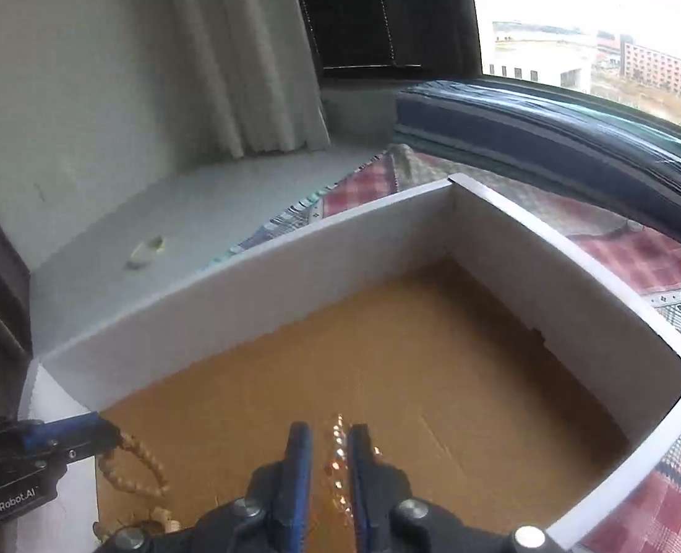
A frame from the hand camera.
### How far away from the viewer does point x=358, y=25 sit?
(1) 76.9 centimeters
(2) 39.4 centimeters
(1) 76.9 centimeters

### How far away from the viewer does the box at x=235, y=289 sit?
(1) 11.6 centimeters
(2) 16.6 centimeters
(3) 23.7 centimeters
(4) 33.9 centimeters
(4) 33.9 centimeters

### How far away from the viewer does point x=278, y=522 sit?
(1) 4.0 centimeters
(2) 6.7 centimeters
(3) 11.4 centimeters
(4) 19.3 centimeters
(2) 6.7 centimeters

### How far away from the viewer does point x=438, y=339 sit?
(1) 33.9 centimeters
(2) 72.1 centimeters
(3) 15.9 centimeters
(1) 33.9 centimeters

### How far away from the viewer does point x=176, y=137 sit?
(1) 91.4 centimeters
(2) 27.2 centimeters
(3) 167.5 centimeters
(4) 49.9 centimeters
(1) 91.4 centimeters

### How far away from the viewer does point x=282, y=143 sit?
(1) 81.9 centimeters
(2) 303.9 centimeters
(3) 157.8 centimeters
(4) 42.6 centimeters
(1) 81.9 centimeters

### what depth is point x=552, y=106 at
(1) 27.8 centimeters
(2) 48.9 centimeters
(3) 86.3 centimeters
(2) 48.9 centimeters

### Tell me how far into the scene point x=398, y=326 sits, measured from the camera.
(1) 36.1 centimeters
(2) 18.9 centimeters
(1) 36.1 centimeters

